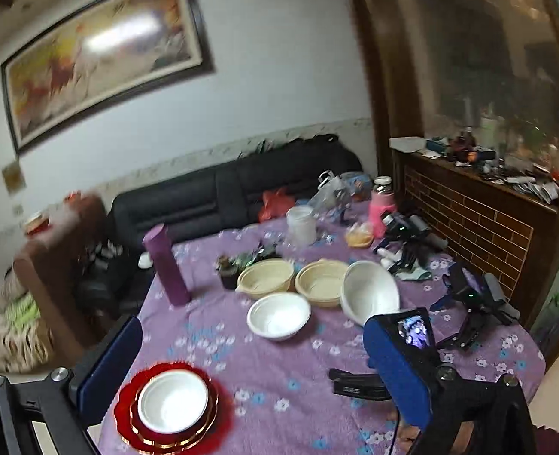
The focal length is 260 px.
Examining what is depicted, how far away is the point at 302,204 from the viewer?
1.637m

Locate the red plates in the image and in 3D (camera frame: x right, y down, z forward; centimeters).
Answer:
(211, 418), at (-10.0, 30.0, 32.6)

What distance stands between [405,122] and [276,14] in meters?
1.264

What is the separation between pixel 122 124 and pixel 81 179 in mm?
578

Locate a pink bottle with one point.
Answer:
[381, 207]

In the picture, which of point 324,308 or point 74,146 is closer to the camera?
point 324,308

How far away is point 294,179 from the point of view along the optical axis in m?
1.812

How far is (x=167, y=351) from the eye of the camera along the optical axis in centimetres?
50.8

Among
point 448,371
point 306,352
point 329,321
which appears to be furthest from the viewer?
point 329,321

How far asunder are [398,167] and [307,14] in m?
1.405

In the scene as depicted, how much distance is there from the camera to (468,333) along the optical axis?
1.202 feet

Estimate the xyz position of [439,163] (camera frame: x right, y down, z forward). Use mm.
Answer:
(847, -340, 1172)

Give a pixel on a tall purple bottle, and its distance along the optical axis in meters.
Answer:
(166,265), 0.608 meters

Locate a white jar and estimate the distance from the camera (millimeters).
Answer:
[301,225], 803 millimeters

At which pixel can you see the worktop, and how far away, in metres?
(297, 422), 0.341 metres

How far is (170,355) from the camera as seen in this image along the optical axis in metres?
0.499

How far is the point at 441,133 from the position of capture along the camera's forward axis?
1.385 m

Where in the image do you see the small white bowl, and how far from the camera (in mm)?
(173,401), 367 mm

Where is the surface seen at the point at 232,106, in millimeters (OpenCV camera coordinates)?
(-332, -899, 1781)

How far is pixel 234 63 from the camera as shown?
165.5 cm

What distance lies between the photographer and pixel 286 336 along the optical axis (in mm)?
498

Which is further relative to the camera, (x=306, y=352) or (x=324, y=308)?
(x=324, y=308)

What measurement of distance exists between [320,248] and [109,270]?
51.04 inches
